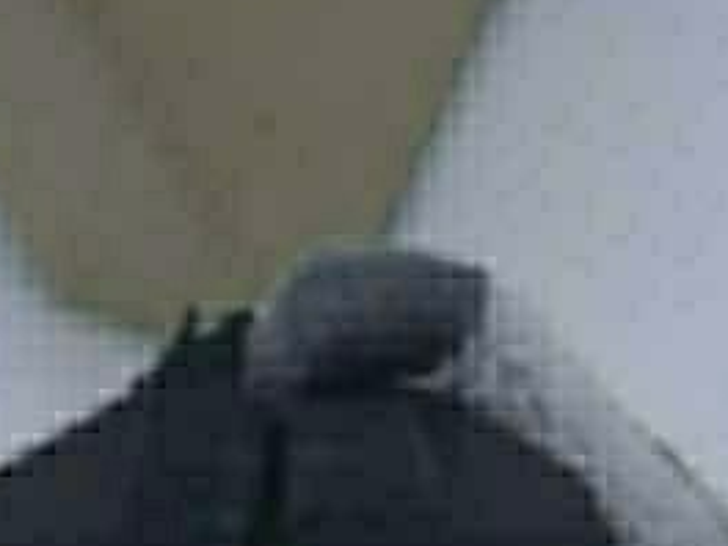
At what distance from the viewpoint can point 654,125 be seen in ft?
1.59

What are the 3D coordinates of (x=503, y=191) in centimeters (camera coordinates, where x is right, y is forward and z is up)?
(3.7, 47.6, 2.2)

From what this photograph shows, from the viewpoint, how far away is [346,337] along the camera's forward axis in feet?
0.46

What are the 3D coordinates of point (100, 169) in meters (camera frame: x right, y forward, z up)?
(-0.059, 0.399, 0.023)

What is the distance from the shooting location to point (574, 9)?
0.53m

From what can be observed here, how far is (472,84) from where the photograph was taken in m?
0.51

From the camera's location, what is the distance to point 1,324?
47.1cm

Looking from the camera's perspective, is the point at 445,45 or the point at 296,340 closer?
the point at 296,340

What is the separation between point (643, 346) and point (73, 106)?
0.14 m

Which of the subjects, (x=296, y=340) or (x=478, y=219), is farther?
(x=478, y=219)

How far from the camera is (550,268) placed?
1.474 ft

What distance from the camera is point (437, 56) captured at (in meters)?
0.47

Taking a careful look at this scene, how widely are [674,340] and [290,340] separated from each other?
29.5 centimetres

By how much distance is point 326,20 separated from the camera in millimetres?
418

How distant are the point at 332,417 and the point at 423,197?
1.161ft

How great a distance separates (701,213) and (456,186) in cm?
6.7

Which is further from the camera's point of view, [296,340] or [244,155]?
[244,155]

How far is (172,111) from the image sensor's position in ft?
1.20

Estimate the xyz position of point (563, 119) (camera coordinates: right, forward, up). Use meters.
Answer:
(0.055, 0.495, 0.043)

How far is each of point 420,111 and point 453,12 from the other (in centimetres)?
3.5
